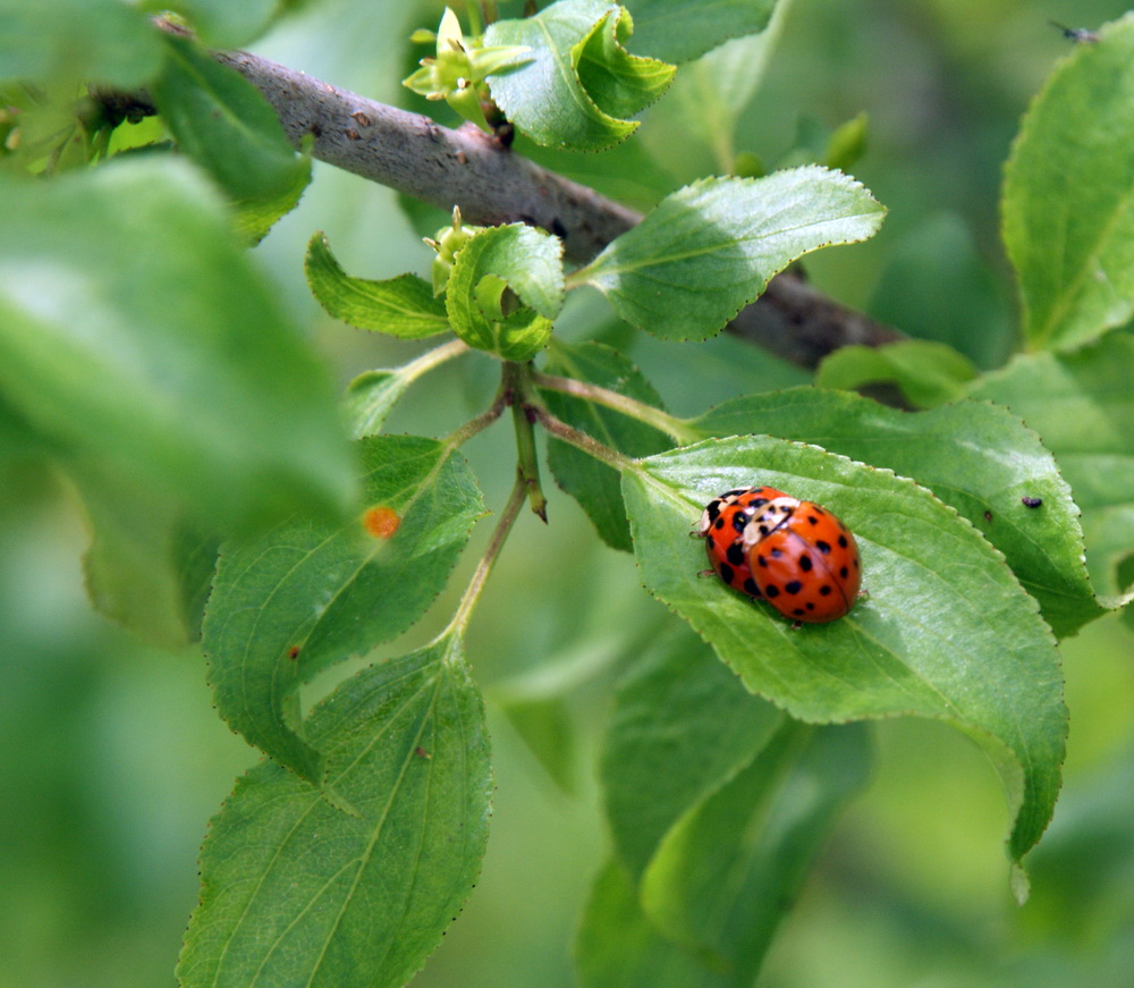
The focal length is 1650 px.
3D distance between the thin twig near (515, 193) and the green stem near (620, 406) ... 14 mm
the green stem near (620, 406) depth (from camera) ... 85 mm
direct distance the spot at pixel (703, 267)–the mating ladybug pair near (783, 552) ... 15 mm
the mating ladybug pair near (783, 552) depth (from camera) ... 79 mm
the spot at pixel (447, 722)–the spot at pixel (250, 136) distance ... 30 mm
